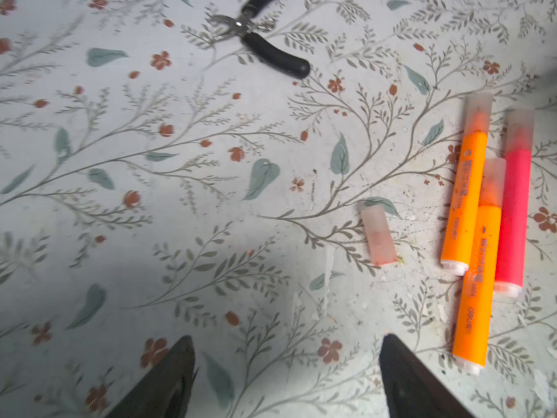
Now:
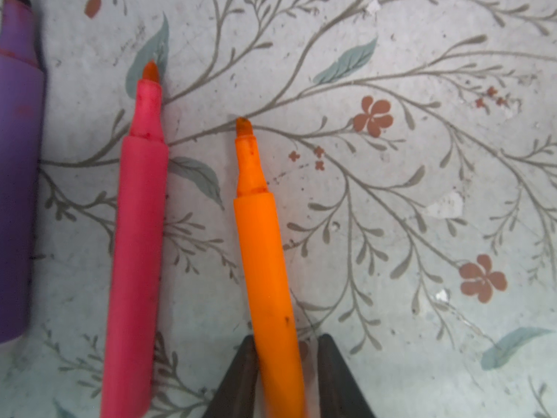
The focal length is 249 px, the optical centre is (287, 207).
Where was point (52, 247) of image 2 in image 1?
out of view
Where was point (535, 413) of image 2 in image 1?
out of view
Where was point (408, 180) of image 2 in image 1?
out of view
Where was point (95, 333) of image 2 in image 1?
out of view
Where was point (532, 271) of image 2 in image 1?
out of view
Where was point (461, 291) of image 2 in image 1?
out of view
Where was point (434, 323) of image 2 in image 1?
out of view
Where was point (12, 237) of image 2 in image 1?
out of view
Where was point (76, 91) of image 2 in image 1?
out of view
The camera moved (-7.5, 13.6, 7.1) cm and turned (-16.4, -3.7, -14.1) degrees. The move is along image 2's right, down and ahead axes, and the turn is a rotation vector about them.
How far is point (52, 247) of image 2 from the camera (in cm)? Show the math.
Same point in image 1: out of view, so can't triangulate
Depth by eye ≈ 9.7 cm
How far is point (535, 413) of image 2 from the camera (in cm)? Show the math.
Same point in image 1: out of view, so can't triangulate
Depth by eye ≈ 10.0 cm
